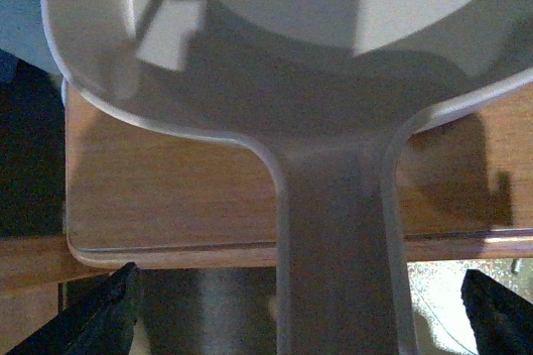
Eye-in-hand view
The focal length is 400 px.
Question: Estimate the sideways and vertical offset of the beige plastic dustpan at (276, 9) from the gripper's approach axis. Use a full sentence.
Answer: To line the gripper up with the beige plastic dustpan at (276, 9) in its own frame, it should move 4 mm left and 52 mm up.

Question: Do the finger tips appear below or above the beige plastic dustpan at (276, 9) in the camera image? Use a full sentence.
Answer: The finger tips appear below the beige plastic dustpan at (276, 9) in the camera image.

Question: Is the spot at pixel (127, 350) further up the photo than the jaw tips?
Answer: No.

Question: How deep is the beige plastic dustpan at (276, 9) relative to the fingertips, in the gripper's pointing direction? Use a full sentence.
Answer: Measured along the approach axis, the fingertips are short of the beige plastic dustpan at (276, 9) by 124 mm.

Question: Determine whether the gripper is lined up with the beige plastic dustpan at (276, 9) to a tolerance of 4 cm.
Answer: no

